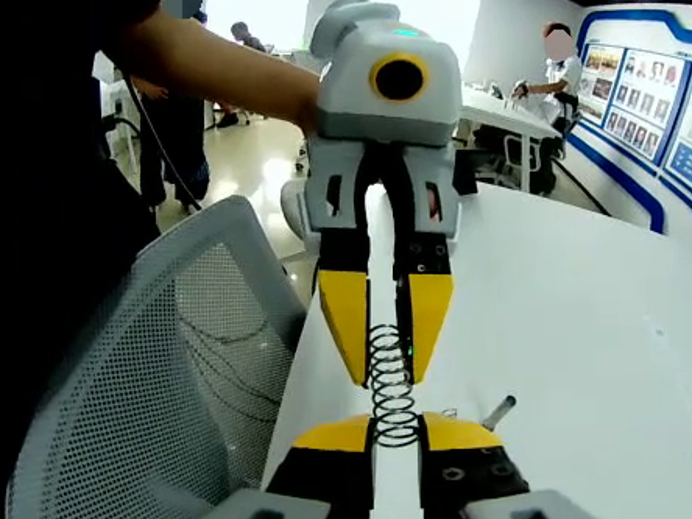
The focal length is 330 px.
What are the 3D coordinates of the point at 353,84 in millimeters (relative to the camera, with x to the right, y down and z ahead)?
(1, -84, 143)

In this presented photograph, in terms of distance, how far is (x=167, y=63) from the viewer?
244 millimetres

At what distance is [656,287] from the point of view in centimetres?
47.9

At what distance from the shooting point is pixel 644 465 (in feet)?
0.666

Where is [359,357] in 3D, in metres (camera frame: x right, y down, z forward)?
(0.005, 0.040, 0.131)

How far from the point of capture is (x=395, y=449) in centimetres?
26.3

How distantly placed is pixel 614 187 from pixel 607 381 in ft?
10.668

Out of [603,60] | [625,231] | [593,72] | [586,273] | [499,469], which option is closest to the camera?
[499,469]

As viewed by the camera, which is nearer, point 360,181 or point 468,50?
point 360,181

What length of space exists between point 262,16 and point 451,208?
509.8 centimetres

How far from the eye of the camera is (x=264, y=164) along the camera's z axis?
2.683m

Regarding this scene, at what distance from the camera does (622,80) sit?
214.4 cm

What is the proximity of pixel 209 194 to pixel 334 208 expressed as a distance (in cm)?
234.7

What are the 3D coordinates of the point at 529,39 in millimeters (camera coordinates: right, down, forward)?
(2307, -2998, 3171)

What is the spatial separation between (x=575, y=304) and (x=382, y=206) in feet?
1.290

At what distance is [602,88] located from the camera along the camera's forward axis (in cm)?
253.4

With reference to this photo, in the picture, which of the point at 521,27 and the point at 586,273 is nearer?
the point at 586,273

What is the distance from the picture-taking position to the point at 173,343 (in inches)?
10.01

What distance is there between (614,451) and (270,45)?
486.2 centimetres

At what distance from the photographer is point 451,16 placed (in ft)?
10.796

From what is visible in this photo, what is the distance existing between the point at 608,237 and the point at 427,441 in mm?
833

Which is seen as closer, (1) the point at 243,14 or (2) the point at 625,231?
(2) the point at 625,231

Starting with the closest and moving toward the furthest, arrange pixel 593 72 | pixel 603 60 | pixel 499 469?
pixel 499 469 < pixel 603 60 < pixel 593 72
